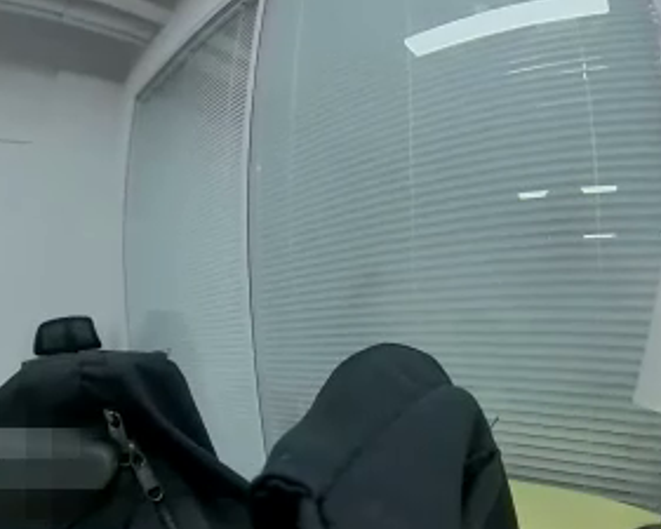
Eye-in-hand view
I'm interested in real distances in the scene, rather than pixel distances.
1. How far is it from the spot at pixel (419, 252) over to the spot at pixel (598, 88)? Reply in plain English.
Best guess: 18.2 inches.
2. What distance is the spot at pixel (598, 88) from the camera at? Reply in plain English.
About 21.2 inches from the camera.
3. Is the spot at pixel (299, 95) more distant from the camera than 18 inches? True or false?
true
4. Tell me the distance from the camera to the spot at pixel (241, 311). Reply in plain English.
The depth is 43.4 inches.
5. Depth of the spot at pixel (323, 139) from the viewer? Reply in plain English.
It's about 37.6 inches away.
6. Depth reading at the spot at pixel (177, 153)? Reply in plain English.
I'd estimate 58.7 inches.
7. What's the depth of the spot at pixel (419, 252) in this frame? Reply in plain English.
Estimated at 28.6 inches.
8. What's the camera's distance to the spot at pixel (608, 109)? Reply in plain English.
Maybe 20.6 inches.
